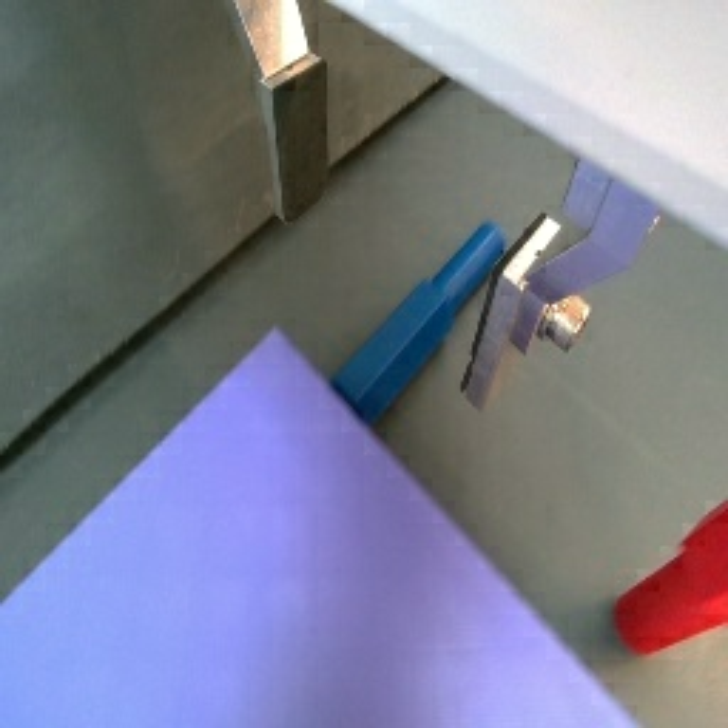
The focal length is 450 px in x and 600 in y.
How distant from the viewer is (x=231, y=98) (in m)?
0.212

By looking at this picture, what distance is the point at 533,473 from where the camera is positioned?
0.172 m

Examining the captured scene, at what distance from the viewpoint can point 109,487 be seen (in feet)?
0.562

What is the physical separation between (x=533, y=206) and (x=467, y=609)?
7.42 inches

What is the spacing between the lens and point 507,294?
11.1 centimetres

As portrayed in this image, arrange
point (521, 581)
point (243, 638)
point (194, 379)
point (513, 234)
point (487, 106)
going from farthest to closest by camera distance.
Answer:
point (487, 106) > point (513, 234) > point (194, 379) > point (521, 581) > point (243, 638)

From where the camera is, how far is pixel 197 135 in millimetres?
204

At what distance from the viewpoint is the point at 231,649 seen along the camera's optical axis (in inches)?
3.80

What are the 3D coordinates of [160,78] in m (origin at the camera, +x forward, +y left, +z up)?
(0.195, 0.086, 0.096)

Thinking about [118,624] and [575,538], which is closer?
[118,624]

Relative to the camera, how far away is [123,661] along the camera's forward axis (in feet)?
0.314

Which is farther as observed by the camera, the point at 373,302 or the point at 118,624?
the point at 373,302

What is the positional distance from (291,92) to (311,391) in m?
0.060

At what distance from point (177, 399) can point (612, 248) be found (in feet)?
0.536

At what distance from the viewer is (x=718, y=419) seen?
0.594 feet

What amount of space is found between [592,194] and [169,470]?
0.112 m

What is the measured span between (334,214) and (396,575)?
0.168m

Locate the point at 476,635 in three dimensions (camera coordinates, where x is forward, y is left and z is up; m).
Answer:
(0.097, -0.027, -0.044)

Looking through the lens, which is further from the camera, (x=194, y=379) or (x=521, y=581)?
(x=194, y=379)

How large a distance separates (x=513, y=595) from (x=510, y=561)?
6.1 cm

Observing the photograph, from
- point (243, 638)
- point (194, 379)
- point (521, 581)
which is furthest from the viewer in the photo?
point (194, 379)

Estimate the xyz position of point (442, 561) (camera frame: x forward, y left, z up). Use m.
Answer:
(0.104, -0.020, -0.034)

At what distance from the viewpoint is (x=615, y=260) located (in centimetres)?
9.4
